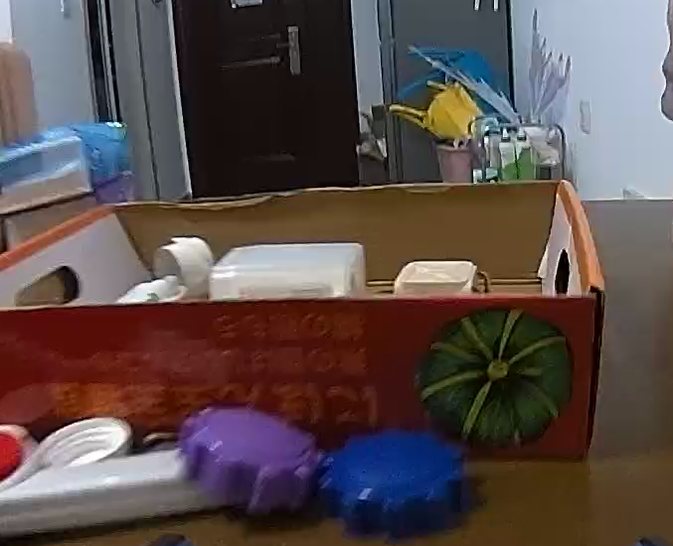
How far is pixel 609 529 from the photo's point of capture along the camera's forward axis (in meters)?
0.23

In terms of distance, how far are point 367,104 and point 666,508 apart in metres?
4.77

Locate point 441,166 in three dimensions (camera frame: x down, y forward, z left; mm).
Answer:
(-438, 2976, -421)

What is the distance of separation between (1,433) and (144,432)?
2.57 inches

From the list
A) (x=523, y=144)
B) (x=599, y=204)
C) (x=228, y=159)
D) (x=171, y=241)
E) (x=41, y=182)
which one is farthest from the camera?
(x=228, y=159)

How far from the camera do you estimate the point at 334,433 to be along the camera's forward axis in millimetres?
294

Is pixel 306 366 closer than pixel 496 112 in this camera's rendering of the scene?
Yes

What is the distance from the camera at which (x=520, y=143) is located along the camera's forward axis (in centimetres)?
204.6

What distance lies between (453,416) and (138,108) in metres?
4.30

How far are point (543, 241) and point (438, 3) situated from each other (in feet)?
9.17

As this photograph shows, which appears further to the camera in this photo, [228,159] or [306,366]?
[228,159]

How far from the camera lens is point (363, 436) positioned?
0.29m

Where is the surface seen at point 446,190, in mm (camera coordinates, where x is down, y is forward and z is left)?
(-55, 479, -71)

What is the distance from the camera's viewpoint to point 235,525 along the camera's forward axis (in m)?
0.26

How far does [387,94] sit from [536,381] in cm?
305.4

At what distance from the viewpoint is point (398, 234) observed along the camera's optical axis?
1.622 feet

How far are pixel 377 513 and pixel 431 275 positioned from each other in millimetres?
191

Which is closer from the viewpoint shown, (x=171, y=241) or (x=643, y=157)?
(x=171, y=241)

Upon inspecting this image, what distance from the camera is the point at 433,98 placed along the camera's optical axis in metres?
2.84

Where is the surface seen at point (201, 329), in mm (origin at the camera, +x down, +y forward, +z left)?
(22, 292, 54)

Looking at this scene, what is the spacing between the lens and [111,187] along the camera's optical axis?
68.6 cm

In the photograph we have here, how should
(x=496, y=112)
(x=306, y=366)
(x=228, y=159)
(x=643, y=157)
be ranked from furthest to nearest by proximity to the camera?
1. (x=228, y=159)
2. (x=496, y=112)
3. (x=643, y=157)
4. (x=306, y=366)

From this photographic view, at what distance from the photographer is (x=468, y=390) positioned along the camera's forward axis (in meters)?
0.27
